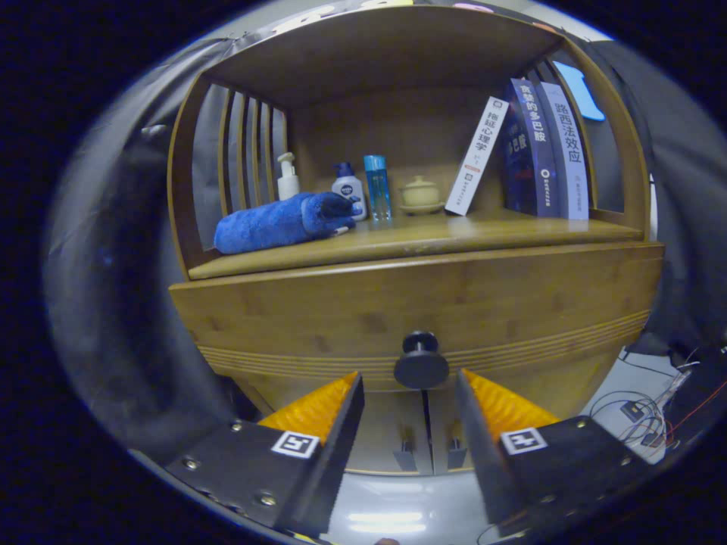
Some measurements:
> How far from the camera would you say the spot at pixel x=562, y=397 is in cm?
21.5 centimeters.
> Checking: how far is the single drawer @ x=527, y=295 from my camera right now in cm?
16.7 centimeters.
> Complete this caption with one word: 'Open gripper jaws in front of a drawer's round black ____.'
Knob
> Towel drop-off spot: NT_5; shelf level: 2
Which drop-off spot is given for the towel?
The towel's drop-off spot is NT_5.
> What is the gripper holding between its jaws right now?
Nothing, the jaws are open
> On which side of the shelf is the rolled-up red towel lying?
Left side, but it's blue
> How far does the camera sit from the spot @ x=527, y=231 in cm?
17.9 centimeters.
